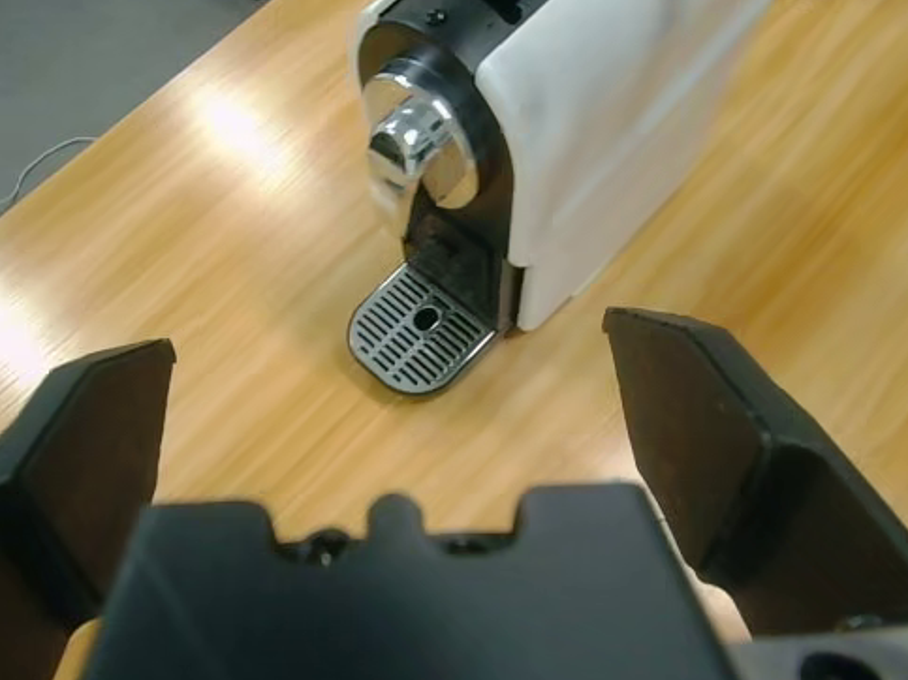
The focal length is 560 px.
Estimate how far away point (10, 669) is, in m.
0.07
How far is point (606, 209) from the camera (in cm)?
31.2
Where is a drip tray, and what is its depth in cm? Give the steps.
Location: (414, 339)
Edges: (369, 298), (460, 374)
Span in pixels = √((460 - 369)² + (374 - 298)²) = 119 px
Real span ≈ 8.3 cm
Distance = focal length · real span / span in pixels = 560 · 8.3 / 119 = 39.1 cm
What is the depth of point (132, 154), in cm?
50.1
